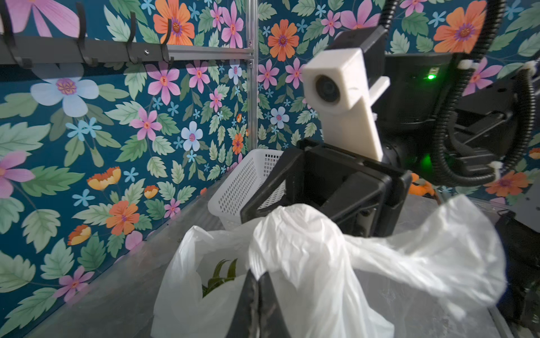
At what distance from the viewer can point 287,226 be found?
0.10 m

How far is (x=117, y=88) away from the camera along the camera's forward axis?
376 millimetres

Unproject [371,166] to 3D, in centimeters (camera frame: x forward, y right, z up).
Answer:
(14.0, 8.2, 0.2)

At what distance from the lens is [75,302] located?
14.35 inches

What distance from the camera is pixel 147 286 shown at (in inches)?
15.50

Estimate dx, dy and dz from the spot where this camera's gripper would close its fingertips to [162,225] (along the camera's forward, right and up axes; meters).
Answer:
(0.447, -0.282, -0.098)

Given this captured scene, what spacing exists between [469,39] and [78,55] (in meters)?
0.89

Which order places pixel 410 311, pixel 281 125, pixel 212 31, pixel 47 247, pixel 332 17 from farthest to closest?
pixel 281 125
pixel 332 17
pixel 212 31
pixel 410 311
pixel 47 247

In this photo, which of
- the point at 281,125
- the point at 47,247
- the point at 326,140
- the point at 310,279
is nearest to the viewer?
the point at 310,279

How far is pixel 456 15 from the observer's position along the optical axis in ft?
1.65

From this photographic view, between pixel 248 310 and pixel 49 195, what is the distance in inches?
17.27

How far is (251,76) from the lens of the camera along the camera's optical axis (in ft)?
2.54

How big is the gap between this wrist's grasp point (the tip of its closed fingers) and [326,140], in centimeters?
11.9

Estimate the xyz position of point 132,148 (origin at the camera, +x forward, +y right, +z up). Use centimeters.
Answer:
(42.8, -29.2, 4.5)

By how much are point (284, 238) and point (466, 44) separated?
30.88 inches

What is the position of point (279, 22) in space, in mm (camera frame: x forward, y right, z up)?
(677, 65, 496)

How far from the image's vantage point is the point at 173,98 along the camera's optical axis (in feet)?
1.61

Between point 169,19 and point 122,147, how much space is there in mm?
286

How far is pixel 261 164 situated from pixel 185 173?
0.857 feet

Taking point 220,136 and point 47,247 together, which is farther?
point 220,136

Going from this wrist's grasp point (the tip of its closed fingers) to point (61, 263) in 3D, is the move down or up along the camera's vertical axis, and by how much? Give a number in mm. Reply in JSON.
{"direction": "down", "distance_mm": 116}

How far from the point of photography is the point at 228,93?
0.69m

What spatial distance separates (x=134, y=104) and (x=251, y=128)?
0.52m

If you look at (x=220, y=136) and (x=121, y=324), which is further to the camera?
(x=220, y=136)

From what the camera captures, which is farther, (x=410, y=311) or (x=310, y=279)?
(x=410, y=311)

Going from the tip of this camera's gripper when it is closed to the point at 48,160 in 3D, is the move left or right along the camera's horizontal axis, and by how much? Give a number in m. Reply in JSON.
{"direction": "left", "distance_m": 0.353}

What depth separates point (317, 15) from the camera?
621 mm
